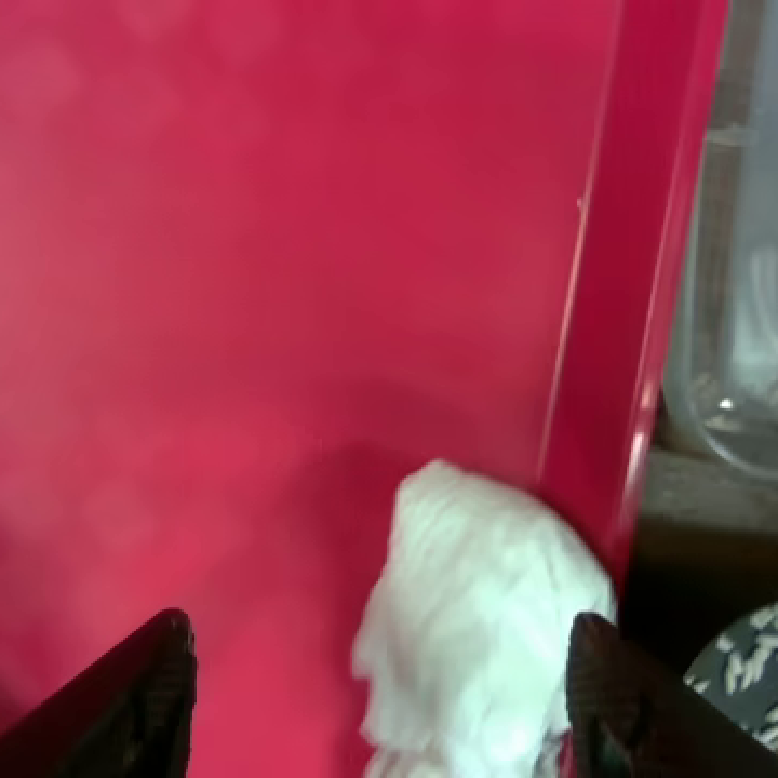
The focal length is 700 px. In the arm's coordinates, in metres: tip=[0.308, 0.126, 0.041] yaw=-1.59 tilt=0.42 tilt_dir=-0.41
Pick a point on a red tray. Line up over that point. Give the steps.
Red tray: pixel (143, 277)
Going straight down, the gripper lands at: (339, 545)
Error right in the image ~ -0.039 m
Error up in the image ~ 0.054 m
Image right, in the arm's axes = (cos(yaw), sin(yaw)) = (cos(-1.59), sin(-1.59)) = (-0.019, -1.000)
Image up, in the arm's axes = (-sin(yaw), cos(yaw)) = (1.000, -0.019)
Move = error right * image right + error up * image up = -0.039 * (-0.019, -1.000) + 0.054 * (1.000, -0.019) = (0.055, 0.038) m
New position = tip + move = (0.308, 0.126) + (0.055, 0.038) = (0.363, 0.164) m
Length of the move = sqrt(0.055**2 + 0.038**2) = 0.067 m
Lined up before the move (within 0.02 m)? 0.067 >= 0.02, so no
